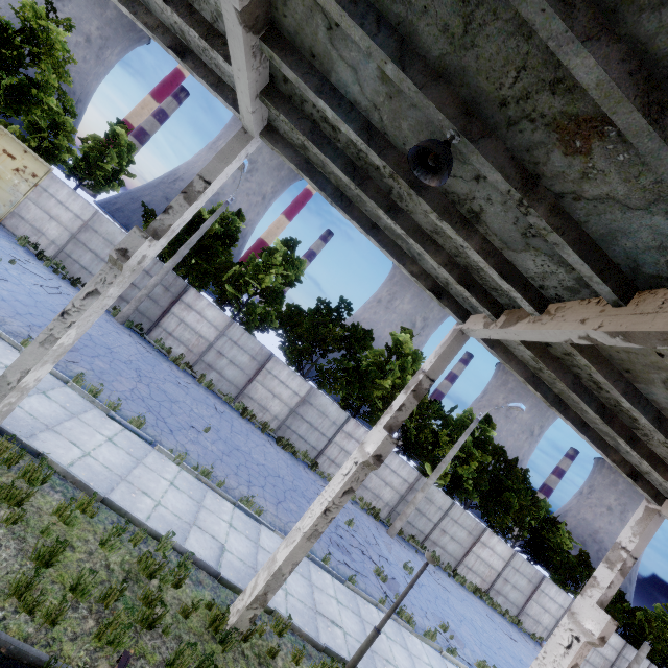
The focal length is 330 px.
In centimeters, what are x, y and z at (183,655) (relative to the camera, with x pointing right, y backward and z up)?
(-233, -516, -498)

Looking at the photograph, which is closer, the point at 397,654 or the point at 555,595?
the point at 397,654

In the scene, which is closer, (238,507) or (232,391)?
(238,507)

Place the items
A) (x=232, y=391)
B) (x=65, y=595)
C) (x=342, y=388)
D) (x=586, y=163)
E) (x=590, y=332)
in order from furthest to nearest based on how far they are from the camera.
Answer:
1. (x=342, y=388)
2. (x=232, y=391)
3. (x=65, y=595)
4. (x=590, y=332)
5. (x=586, y=163)

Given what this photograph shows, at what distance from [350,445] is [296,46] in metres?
19.4

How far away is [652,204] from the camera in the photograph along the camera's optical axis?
324cm

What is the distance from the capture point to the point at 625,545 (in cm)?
832

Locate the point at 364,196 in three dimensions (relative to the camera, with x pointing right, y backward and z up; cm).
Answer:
(54, -584, 240)

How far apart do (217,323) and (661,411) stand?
18291 millimetres

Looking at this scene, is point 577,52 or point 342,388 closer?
point 577,52

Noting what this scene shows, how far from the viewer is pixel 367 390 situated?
22.3 m

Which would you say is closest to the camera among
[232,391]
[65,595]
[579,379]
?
[65,595]

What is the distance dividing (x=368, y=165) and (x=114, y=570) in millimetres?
8251

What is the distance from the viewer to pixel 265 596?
255 inches

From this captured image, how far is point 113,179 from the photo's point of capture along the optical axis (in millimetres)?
31797

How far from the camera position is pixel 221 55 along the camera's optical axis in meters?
5.33

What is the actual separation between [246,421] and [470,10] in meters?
18.4

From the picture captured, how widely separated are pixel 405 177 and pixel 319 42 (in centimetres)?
198

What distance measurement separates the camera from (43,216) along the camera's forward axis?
57.6 feet

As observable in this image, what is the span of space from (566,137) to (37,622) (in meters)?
8.62

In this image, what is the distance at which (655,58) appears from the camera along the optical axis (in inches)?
96.6

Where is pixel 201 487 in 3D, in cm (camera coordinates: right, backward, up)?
(-393, -993, -458)

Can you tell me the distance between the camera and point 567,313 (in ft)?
15.8
